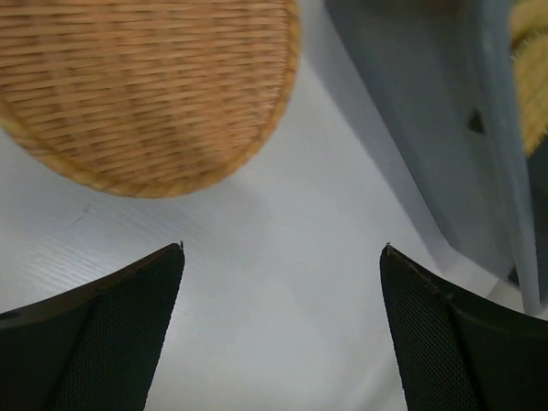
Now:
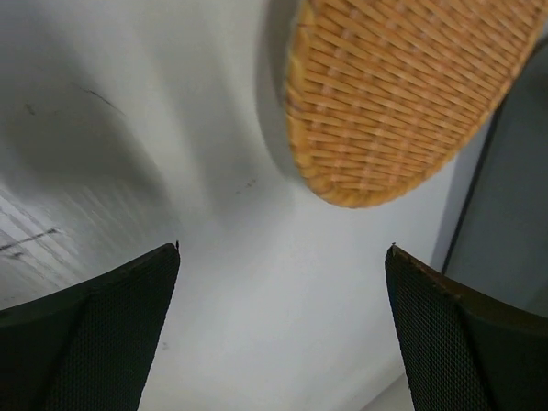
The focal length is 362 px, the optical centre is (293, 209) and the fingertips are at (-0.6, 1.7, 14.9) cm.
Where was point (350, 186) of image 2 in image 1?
[172, 177]
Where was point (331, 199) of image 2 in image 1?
[151, 194]
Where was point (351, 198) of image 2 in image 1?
[177, 187]
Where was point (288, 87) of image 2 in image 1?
[15, 139]
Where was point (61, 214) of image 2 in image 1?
out of view
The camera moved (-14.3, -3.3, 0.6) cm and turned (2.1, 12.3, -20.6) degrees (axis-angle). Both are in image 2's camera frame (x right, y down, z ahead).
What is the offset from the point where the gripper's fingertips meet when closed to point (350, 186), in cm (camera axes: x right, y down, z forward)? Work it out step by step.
In image 1: (172, 177)
Lens distortion: small
Corrected for the turn = (172, 177) rotated by (-2.1, -12.3, 20.6) degrees = (99, 129)
Disparity in x = 99 - 350 = -251 px
Pixels from centre = 99 - 293 = -194 px
Depth = (focal length * move right - pixels from centre * move ahead) / disparity = (362 * (-14.3) - (-194) * 0.6) / (-251) = (-5176.6 - (-116.4)) / (-251) = -5060.2 / (-251) = 20.2 cm
Right of the camera = (x - centre x) * depth / focal length = (350 - 293) * 20.2 / 362 = 3.2 cm
Down from the camera = (y - centre y) * depth / focal length = (186 - 209) * 20.2 / 362 = -1.3 cm
Offset = (right, down, depth) - fingertips = (3.2, -1.3, 20.2) - (-0.6, 1.7, 14.9) = (3.8, -3.0, 5.3) cm
Would closing now pinch that exact spot? no
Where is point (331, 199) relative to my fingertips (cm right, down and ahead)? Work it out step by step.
In image 1: (151, 194)
Lens distortion: small
Corrected for the turn = (151, 194) rotated by (-2.1, -12.3, 20.6) degrees = (68, 137)
Disparity in x = 68 - 331 = -263 px
Pixels from centre = 68 - 293 = -225 px
Depth = (focal length * move right - pixels from centre * move ahead) / disparity = (362 * (-14.3) - (-225) * 0.6) / (-263) = (-5176.6 - (-135)) / (-263) = -5041.6 / (-263) = 19.2 cm
Right of the camera = (x - centre x) * depth / focal length = (331 - 293) * 19.2 / 362 = 2.0 cm
Down from the camera = (y - centre y) * depth / focal length = (199 - 209) * 19.2 / 362 = -0.5 cm
Offset = (right, down, depth) - fingertips = (2.0, -0.5, 19.2) - (-0.6, 1.7, 14.9) = (2.6, -2.2, 4.3) cm
Would closing now pinch that exact spot? no
